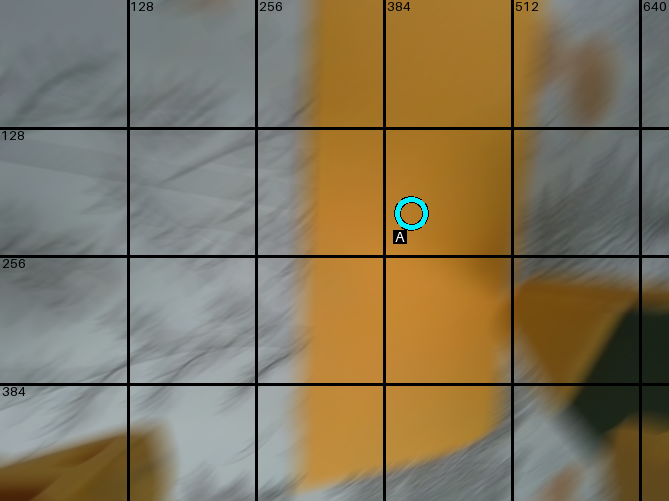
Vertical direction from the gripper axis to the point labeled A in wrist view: Up
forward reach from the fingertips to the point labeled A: 10.3 cm
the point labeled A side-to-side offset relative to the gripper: 1.1 cm right
